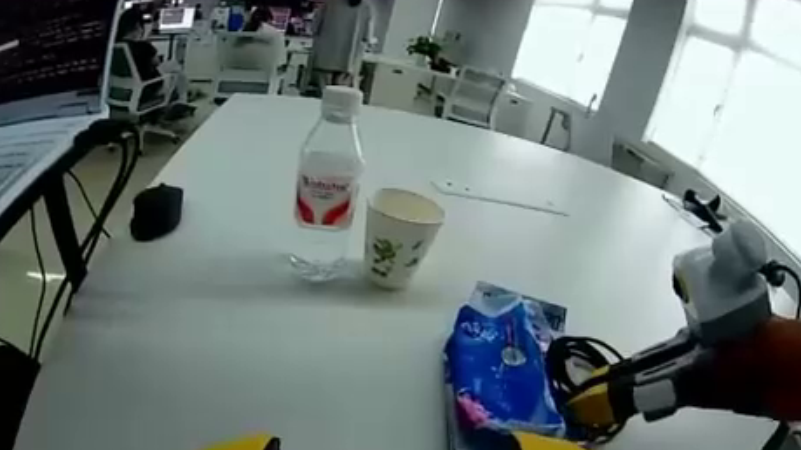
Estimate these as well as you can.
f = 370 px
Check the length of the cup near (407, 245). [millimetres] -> 95 millimeters
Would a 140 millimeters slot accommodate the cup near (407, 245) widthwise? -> yes
